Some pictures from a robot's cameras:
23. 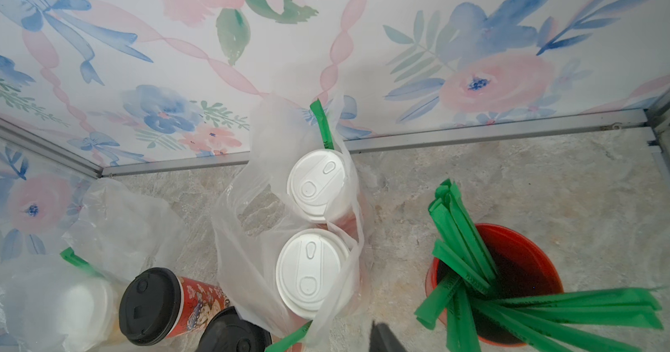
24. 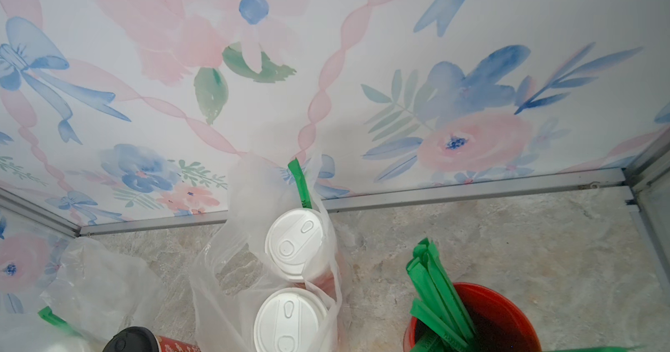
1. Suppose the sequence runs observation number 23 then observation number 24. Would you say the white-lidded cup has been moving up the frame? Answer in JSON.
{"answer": "no"}
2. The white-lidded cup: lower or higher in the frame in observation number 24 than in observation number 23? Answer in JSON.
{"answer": "lower"}
